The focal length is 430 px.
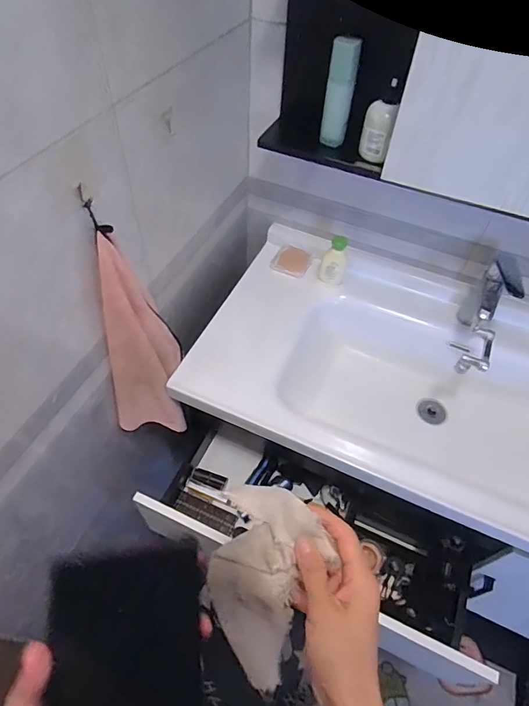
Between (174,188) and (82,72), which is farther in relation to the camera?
(174,188)

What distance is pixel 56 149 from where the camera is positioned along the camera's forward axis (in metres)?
0.493

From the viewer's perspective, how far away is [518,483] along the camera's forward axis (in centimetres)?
91.0

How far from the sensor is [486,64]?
1.890 ft

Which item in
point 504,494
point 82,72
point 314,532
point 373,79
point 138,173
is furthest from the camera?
point 504,494

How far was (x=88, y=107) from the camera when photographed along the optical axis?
51.5 cm

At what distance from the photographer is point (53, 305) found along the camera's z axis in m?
0.579

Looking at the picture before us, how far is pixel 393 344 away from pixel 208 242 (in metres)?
0.487

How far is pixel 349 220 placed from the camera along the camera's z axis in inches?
38.49

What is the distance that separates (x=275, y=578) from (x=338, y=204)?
0.814 m

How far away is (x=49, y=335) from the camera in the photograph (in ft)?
1.944

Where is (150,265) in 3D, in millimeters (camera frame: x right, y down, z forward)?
(-203, -156, 775)

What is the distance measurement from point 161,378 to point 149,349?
0.080 meters

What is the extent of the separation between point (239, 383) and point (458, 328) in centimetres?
50.7

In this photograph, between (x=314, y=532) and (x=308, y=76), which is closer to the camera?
(x=314, y=532)

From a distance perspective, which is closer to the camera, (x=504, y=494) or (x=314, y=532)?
(x=314, y=532)

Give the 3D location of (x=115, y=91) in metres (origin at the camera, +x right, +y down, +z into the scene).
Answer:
(-0.188, -0.330, 0.549)

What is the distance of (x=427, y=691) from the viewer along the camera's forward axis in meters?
1.226

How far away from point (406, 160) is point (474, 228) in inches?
10.67

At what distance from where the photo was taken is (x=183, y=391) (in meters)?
0.851

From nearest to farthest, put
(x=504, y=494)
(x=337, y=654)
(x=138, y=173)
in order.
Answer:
(x=337, y=654) < (x=138, y=173) < (x=504, y=494)

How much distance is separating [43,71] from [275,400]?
26.99 inches

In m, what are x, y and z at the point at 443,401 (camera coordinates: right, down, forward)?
(0.413, 0.112, 1.003)
